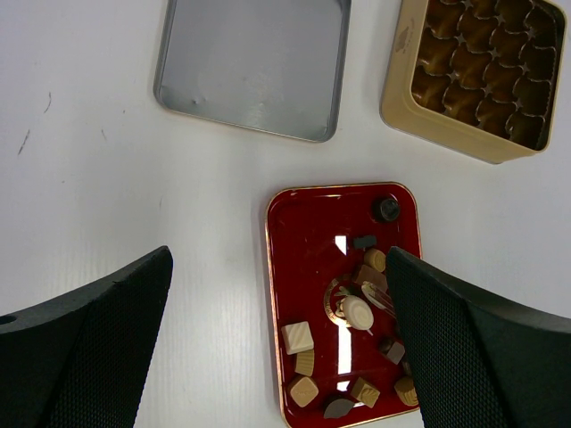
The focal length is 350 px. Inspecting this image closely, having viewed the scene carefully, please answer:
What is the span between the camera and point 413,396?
35.1 cm

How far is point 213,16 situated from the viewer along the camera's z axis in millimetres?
353

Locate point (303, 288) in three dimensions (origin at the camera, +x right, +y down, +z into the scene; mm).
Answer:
(18, 73, 355)

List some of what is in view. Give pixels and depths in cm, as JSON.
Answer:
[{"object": "square gold tin", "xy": [401, 99], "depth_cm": 35.2}]

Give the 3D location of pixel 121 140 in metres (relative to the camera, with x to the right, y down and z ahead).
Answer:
(-0.153, -0.070, 0.324)

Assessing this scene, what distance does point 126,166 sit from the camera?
1.063 ft

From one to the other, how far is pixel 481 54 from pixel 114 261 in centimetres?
43.1

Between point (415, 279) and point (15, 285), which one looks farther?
point (15, 285)

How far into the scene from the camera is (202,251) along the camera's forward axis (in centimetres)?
33.6

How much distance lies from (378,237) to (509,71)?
23.7cm

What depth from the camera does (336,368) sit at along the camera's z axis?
1.173 feet

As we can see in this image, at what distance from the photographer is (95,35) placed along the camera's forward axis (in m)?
0.33

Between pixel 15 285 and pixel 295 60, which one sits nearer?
pixel 15 285

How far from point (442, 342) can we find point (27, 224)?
338 mm

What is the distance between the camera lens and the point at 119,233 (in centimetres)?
31.9

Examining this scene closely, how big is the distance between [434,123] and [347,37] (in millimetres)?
136

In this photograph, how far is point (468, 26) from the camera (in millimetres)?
373

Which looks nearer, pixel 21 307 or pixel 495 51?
pixel 21 307
